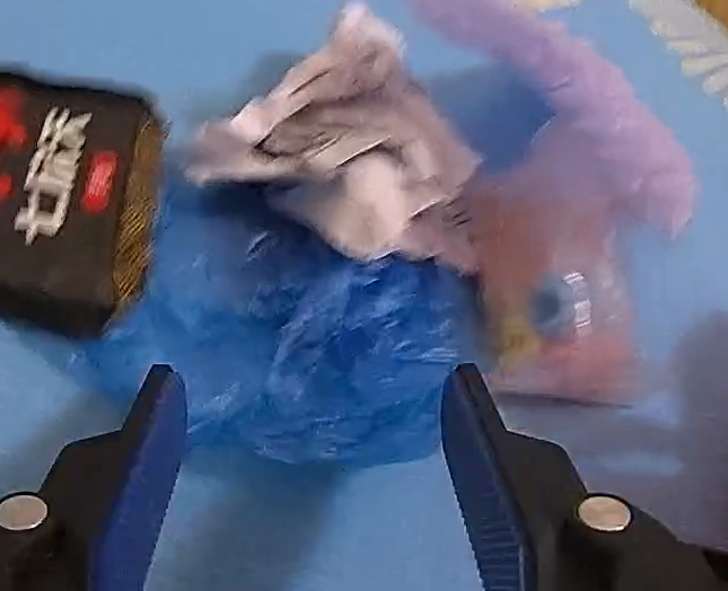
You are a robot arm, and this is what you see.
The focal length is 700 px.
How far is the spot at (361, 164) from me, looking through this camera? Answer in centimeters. Roughly 14.7 centimeters from the viewpoint.
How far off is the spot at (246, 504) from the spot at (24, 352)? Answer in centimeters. The distance is about 5.3 centimeters.
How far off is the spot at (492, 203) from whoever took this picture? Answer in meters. It's roughly 0.168 meters from the lens.
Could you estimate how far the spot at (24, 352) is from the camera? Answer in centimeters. Close to 12.6 centimeters.
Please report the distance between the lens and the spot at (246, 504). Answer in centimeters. The spot at (246, 504) sits about 13.1 centimeters away.
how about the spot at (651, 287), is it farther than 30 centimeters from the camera No.
